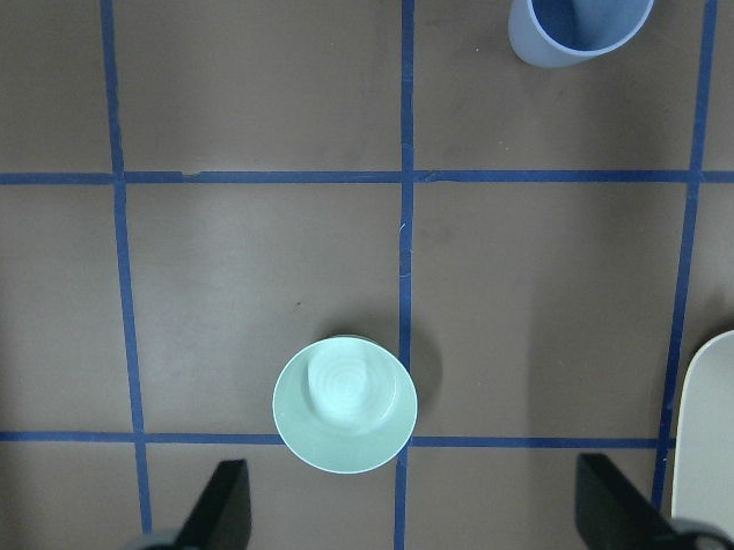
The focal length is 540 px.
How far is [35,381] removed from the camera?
0.50 m

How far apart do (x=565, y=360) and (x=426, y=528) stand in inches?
8.15

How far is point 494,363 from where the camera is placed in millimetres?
479

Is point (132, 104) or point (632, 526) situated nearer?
point (632, 526)

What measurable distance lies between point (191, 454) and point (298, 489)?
4.14 inches

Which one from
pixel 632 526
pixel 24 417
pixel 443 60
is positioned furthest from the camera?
pixel 24 417

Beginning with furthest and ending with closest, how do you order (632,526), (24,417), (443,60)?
1. (24,417)
2. (443,60)
3. (632,526)

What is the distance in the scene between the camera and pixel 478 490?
50.3 centimetres

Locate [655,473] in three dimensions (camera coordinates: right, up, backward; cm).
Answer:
(26.7, -18.3, -49.5)

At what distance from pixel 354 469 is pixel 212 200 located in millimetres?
258

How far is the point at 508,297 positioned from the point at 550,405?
0.11 metres

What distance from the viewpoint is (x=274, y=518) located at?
51.5 cm

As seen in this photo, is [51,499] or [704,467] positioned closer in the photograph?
[704,467]

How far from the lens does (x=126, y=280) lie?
47.5 cm

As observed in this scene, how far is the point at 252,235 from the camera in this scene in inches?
18.27

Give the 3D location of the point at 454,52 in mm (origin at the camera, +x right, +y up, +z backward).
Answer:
(70, 178, -430)

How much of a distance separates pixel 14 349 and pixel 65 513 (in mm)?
170

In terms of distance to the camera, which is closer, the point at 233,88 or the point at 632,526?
the point at 632,526

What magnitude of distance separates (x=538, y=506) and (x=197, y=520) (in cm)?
46.7

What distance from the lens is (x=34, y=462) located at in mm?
513

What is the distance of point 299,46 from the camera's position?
1.421ft

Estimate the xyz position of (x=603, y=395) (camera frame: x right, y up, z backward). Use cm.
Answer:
(21.2, -10.8, -48.1)

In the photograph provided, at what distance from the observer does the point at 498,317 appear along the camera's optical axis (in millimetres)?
471
